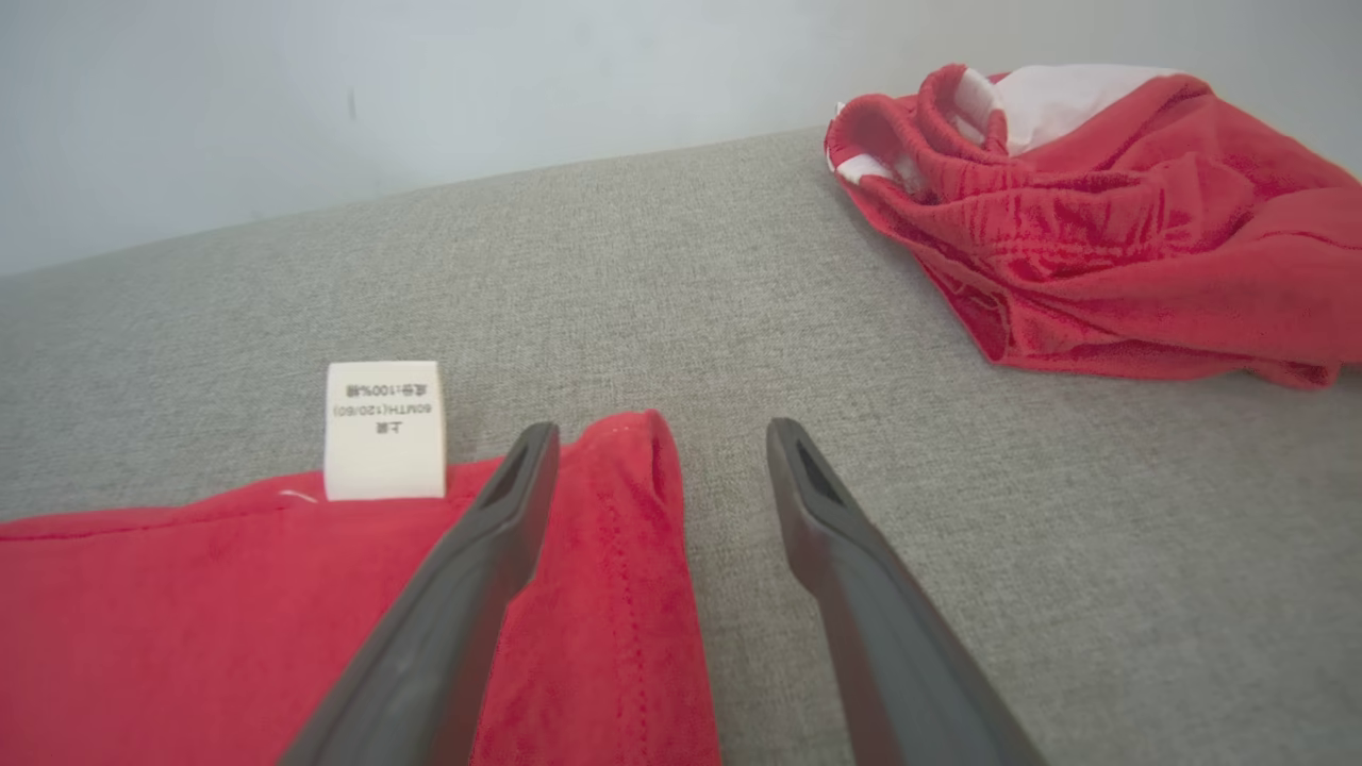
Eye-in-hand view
Scanning the photo from its left edge to its right, does the centre come before or after the garment at <1128, 230>?
before

If arms enter from the left and right edges of the photo and the nearer arm always does the grasp, should the left arm take the garment at <1128, 230>?
no

